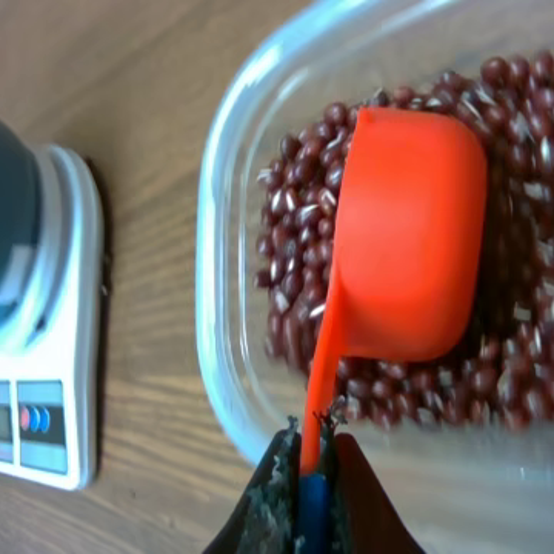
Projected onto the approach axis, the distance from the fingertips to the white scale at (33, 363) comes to 18.5 centimetres.
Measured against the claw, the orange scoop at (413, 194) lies right.
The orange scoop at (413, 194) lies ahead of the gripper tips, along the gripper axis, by 2.7 centimetres.
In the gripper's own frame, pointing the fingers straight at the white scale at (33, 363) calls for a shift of 18.5 centimetres left and 10.8 centimetres down.
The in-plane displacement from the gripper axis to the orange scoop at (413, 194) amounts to 1.7 centimetres right and 4.4 centimetres up.
